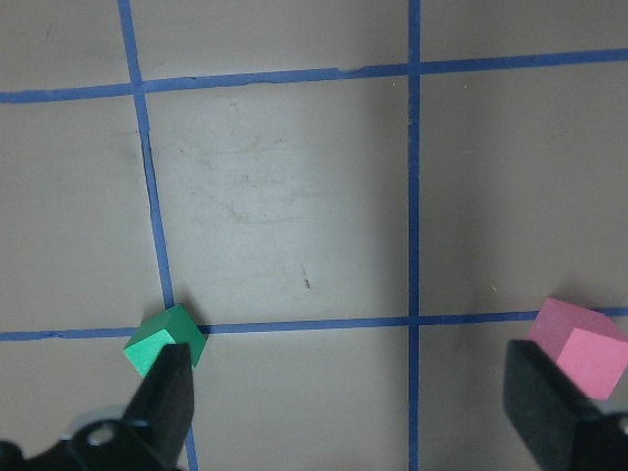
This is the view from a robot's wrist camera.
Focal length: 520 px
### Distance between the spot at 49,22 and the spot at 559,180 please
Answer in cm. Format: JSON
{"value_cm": 45.9}

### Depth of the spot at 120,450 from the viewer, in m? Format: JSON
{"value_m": 0.095}

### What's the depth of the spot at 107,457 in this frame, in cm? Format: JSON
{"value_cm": 9.3}

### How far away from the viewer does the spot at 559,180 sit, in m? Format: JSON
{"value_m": 0.462}

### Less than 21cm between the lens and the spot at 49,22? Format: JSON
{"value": false}

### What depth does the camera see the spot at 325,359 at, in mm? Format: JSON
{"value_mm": 526}

